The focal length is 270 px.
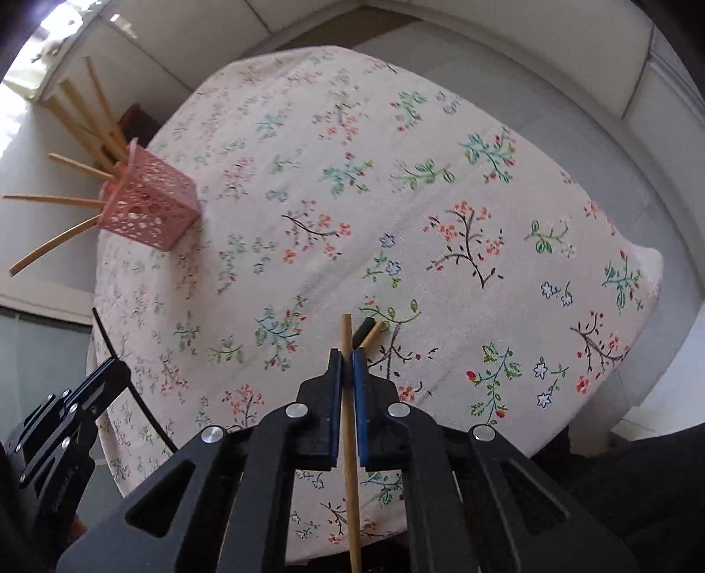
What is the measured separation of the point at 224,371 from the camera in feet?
0.614

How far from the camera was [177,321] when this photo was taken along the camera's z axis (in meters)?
0.218

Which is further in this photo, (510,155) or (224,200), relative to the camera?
(224,200)

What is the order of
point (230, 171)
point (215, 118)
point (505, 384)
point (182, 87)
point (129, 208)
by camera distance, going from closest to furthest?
1. point (505, 384)
2. point (129, 208)
3. point (230, 171)
4. point (215, 118)
5. point (182, 87)

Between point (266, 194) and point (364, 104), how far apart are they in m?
0.113

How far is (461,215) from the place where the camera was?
14.7 cm

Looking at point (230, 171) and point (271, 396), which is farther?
point (230, 171)

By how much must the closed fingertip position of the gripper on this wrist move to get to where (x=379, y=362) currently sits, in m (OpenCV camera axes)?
(0.017, 0.003, 0.020)

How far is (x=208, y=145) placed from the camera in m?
0.258

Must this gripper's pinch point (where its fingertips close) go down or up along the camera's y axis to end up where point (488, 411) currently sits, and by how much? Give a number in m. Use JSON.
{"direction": "down", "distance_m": 0.029}

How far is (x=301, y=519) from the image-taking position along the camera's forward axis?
0.144 m

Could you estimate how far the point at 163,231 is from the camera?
22.1 centimetres

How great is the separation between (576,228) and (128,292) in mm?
453

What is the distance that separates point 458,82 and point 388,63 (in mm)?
75

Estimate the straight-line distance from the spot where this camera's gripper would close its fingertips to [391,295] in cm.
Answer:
4.9

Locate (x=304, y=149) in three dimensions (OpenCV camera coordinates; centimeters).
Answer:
(-3.5, -11.6, 19.9)

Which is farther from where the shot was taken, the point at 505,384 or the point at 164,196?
the point at 164,196

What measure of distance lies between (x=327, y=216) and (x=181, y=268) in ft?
0.522

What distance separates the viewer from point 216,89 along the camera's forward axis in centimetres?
28.5

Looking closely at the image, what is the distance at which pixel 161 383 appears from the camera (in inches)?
8.48

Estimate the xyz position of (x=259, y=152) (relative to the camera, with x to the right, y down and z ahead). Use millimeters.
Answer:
(-82, -129, 219)

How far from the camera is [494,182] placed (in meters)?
0.143

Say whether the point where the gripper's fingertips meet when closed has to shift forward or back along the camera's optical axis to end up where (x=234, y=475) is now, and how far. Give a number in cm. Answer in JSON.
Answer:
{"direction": "back", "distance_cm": 7.0}

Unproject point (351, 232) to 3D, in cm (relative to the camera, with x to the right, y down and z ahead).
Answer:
(0.2, -3.7, 17.0)

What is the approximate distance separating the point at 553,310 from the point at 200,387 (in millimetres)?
259

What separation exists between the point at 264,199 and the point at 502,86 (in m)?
0.223

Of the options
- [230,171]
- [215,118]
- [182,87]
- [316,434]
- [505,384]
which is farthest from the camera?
[182,87]
